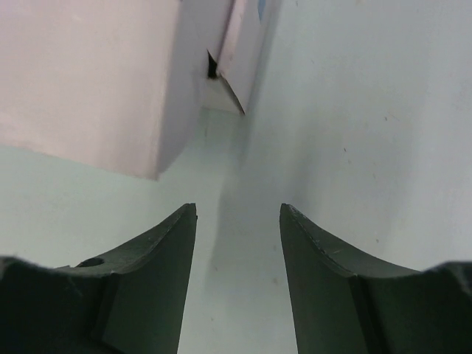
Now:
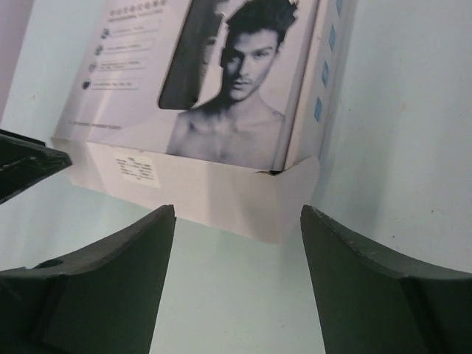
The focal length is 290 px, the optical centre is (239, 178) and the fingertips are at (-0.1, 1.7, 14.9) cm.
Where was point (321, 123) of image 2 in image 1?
[263, 22]
